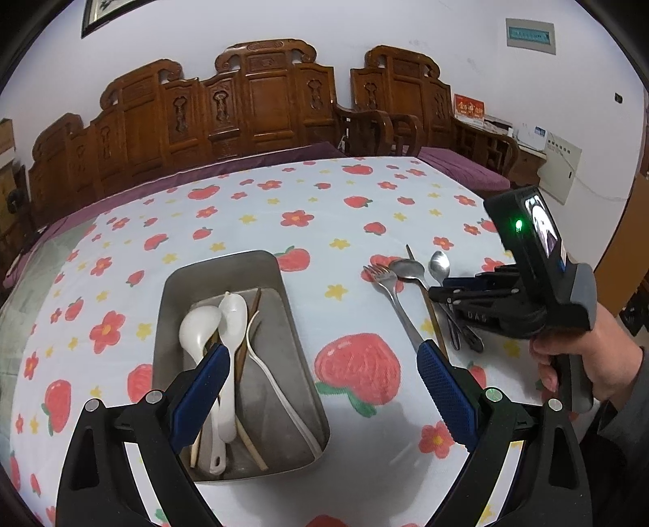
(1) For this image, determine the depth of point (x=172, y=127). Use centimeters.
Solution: about 93cm
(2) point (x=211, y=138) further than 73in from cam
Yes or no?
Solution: no
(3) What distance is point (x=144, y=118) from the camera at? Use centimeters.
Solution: about 84cm
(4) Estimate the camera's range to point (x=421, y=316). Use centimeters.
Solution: about 26cm
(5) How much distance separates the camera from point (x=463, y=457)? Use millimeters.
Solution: about 143mm
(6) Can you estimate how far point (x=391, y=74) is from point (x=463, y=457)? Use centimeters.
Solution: about 162cm
